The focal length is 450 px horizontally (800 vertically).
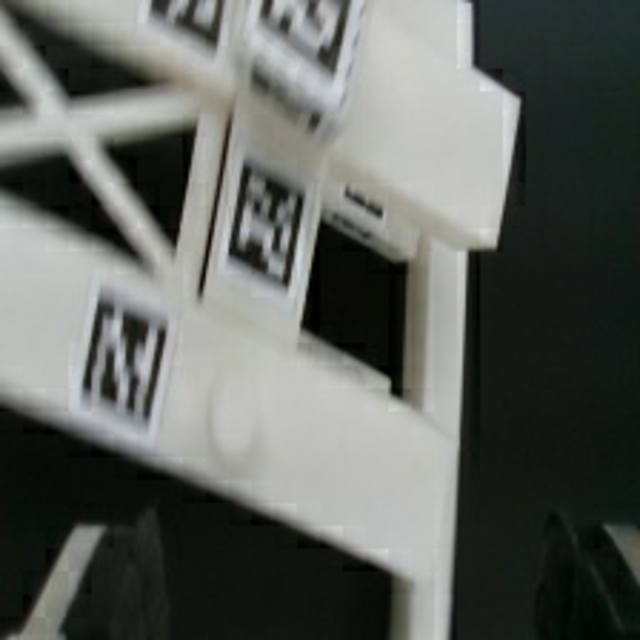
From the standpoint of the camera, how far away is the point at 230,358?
137mm

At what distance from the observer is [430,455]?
0.150 meters

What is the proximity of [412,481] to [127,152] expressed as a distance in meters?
0.165

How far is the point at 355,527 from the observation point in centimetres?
14.6

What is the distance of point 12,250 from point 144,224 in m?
0.035

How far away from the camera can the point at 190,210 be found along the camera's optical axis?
5.56 inches

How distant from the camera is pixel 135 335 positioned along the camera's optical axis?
0.436ft

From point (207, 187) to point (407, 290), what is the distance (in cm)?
13.1

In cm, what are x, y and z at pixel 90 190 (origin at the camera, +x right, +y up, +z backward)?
(-11.4, 3.4, -22.0)

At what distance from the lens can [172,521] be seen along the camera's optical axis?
0.234m

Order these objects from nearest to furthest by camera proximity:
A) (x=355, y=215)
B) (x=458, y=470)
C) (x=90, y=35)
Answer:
(x=90, y=35) → (x=355, y=215) → (x=458, y=470)

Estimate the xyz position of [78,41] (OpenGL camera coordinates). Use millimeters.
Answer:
(-118, 74, -217)

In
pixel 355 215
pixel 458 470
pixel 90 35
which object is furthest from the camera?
pixel 458 470

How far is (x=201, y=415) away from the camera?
0.448 feet

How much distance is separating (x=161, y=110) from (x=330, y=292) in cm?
12.0

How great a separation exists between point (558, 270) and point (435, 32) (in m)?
0.116

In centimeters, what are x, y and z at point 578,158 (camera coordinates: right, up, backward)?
(15.0, 5.2, -26.7)

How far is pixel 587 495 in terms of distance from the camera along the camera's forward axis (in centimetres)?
27.8

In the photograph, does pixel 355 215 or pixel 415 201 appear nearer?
pixel 415 201

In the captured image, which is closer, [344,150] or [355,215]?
[344,150]

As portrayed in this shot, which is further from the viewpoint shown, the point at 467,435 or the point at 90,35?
the point at 467,435

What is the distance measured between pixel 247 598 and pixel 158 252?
0.141 metres

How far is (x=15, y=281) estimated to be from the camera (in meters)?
0.128
